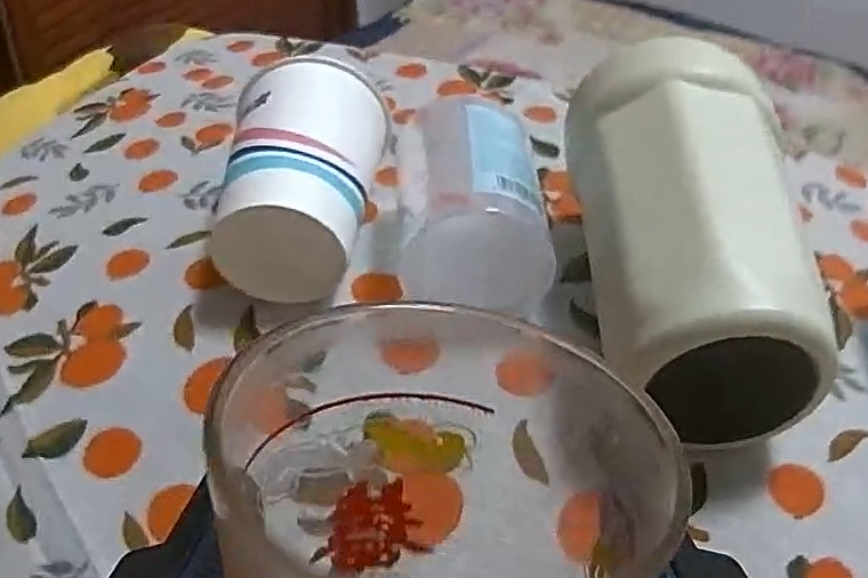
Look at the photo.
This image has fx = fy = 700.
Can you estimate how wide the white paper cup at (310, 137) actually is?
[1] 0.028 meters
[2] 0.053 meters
2
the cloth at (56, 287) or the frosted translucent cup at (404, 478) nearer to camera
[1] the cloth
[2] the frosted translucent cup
2
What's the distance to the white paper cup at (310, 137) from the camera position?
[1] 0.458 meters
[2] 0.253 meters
2
